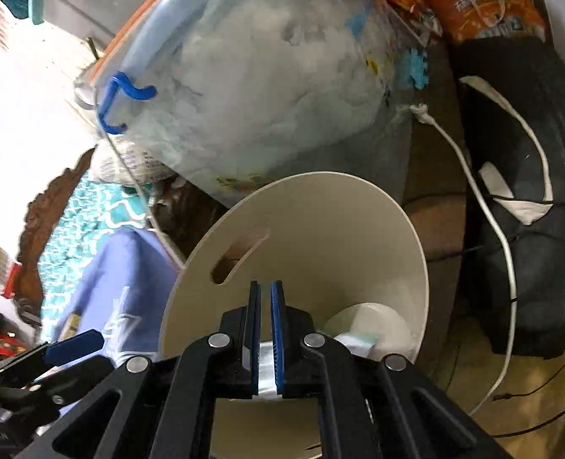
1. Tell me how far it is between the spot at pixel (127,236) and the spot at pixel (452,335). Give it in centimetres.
57.7 centimetres
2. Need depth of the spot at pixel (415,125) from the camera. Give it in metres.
0.438 metres
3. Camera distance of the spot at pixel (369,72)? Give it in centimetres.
25.4 centimetres
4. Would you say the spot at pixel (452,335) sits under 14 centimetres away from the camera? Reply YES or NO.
NO
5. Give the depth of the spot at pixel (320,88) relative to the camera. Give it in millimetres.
221 millimetres
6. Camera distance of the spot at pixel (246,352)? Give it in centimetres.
7.7 centimetres
